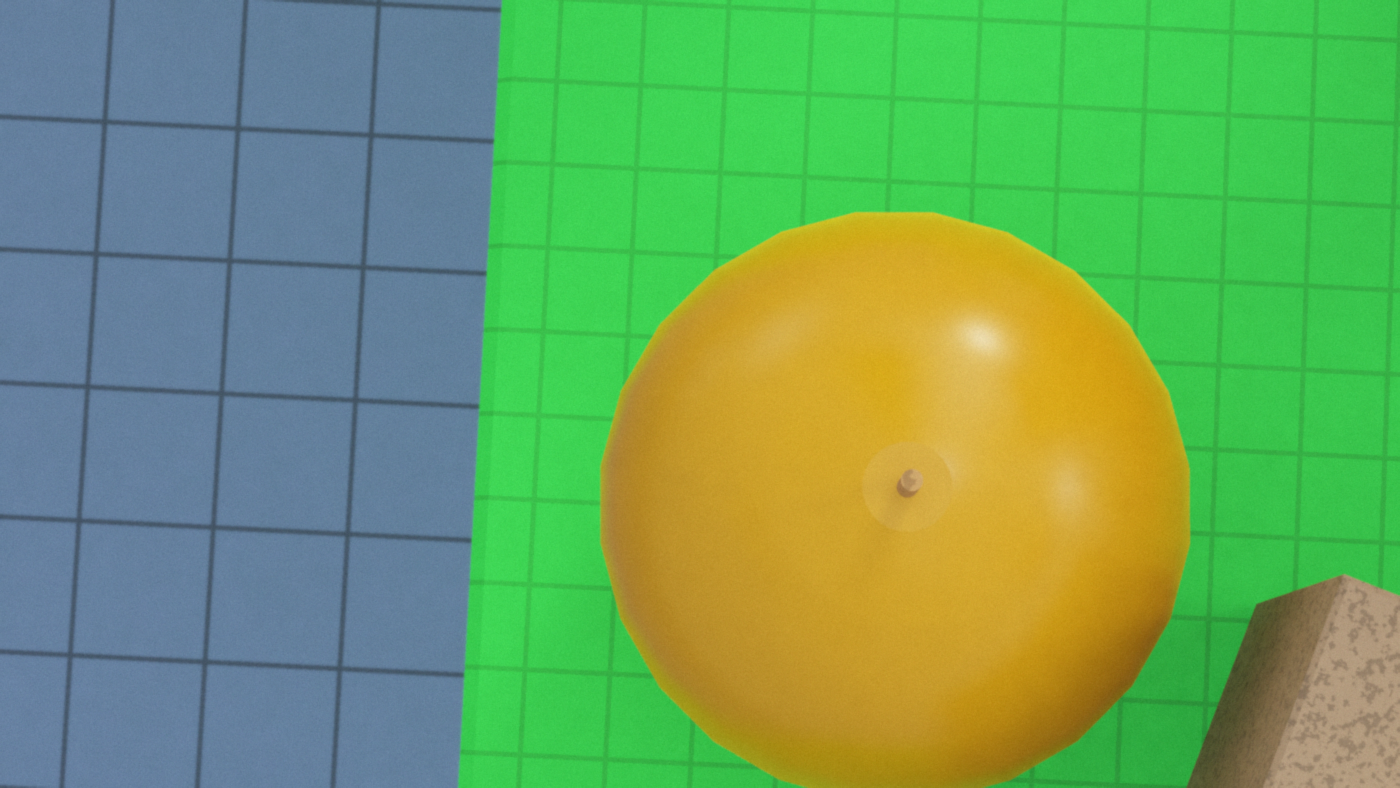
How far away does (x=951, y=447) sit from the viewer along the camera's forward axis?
48.0cm

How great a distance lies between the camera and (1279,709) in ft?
1.577

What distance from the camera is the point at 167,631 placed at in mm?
1260

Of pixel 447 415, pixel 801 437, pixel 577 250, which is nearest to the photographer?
pixel 801 437

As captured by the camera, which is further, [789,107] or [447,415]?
[447,415]

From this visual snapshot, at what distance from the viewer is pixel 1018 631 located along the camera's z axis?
48.3 centimetres

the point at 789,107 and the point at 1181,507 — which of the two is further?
the point at 789,107

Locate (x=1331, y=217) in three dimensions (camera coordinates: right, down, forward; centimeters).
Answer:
(8.3, -2.3, 55.0)

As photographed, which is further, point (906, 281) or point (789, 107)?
point (789, 107)

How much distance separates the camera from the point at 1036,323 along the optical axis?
1.605 ft

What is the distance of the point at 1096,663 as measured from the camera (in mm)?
491

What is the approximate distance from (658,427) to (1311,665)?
8.2 centimetres

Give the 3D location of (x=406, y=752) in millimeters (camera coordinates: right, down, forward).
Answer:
(-89, 108, 1257)

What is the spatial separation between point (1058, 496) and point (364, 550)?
31.28 inches

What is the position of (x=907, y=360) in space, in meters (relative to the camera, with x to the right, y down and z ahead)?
(0.024, -0.004, 0.482)

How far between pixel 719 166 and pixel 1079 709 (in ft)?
0.318

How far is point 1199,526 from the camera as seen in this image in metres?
0.546

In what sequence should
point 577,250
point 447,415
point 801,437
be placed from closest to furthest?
1. point 801,437
2. point 577,250
3. point 447,415

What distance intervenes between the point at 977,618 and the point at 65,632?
2.666 feet

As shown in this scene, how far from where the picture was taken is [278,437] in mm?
1266

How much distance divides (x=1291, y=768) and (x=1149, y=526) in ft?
0.123

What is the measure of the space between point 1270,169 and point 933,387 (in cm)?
8.9

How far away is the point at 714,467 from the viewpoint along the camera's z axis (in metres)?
0.485
